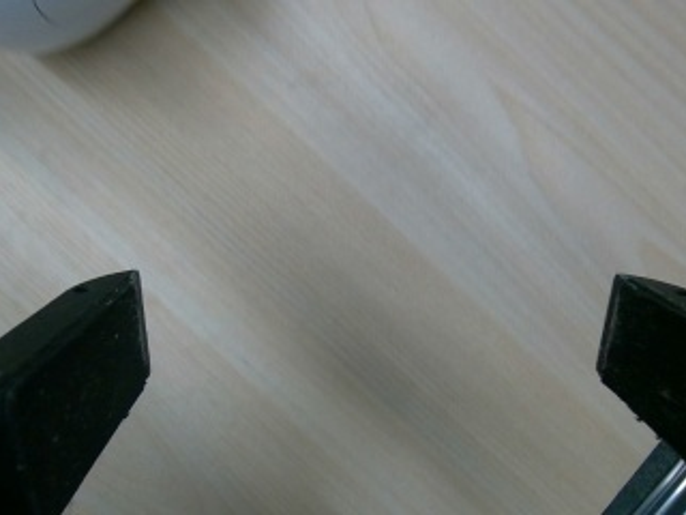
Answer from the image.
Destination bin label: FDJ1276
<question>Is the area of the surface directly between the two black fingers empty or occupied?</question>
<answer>The area between the fingers is empty.</answer>
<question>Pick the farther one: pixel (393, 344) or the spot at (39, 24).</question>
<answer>Pixel (393, 344).</answer>
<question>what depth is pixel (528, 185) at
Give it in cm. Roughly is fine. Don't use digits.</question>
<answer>Nineteen centimetres.</answer>
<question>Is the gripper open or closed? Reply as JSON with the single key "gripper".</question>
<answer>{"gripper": "open"}</answer>
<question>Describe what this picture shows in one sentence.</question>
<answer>Two black gripper fingers reach in from the left and right over a pale wood-grain surface, with part of a rounded whitish object at the top left corner.</answer>
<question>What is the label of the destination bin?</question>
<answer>FDJ1276</answer>
